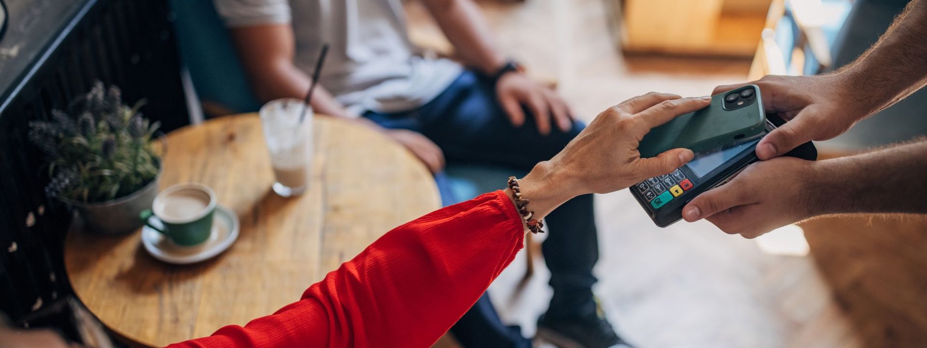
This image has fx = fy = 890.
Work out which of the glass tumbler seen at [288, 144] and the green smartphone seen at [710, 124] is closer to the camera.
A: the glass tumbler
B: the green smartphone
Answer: B
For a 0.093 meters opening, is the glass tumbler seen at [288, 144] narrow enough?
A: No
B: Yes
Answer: B
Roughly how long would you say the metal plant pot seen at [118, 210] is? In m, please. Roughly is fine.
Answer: 0.1 meters.
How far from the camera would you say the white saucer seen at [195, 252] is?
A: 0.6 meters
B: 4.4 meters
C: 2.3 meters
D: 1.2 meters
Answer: D
